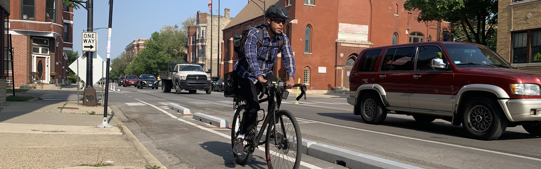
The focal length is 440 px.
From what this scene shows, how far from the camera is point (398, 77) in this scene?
375 inches

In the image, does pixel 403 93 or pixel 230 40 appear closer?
pixel 403 93

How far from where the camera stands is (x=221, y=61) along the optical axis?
66.1 meters

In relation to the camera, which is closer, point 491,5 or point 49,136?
point 49,136

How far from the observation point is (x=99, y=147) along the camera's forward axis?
6.69 meters

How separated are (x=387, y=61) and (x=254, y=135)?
5.74 metres

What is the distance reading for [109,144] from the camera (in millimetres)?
7027

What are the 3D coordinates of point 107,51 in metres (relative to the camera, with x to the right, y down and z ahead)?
(-3.54, -0.71, 9.57)

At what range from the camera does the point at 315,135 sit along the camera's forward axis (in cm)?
852

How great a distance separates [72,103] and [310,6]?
30.9m

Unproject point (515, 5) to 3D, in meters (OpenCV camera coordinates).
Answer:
(12.34, -3.98, 22.23)

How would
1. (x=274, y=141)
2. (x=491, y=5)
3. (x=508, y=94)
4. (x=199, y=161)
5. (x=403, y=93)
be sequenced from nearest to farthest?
1. (x=274, y=141)
2. (x=199, y=161)
3. (x=508, y=94)
4. (x=403, y=93)
5. (x=491, y=5)

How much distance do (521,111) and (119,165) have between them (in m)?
6.20

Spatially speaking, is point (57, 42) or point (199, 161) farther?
point (57, 42)

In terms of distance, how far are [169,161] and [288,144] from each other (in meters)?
2.37

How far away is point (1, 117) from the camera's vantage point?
1022cm

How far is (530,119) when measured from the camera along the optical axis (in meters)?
7.23

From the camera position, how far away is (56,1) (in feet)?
111

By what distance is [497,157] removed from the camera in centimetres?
615

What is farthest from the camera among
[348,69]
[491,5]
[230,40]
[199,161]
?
[230,40]

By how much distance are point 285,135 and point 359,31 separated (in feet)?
141

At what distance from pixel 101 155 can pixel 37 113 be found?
676cm

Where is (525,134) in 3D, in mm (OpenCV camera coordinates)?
(5031, 976, 8695)
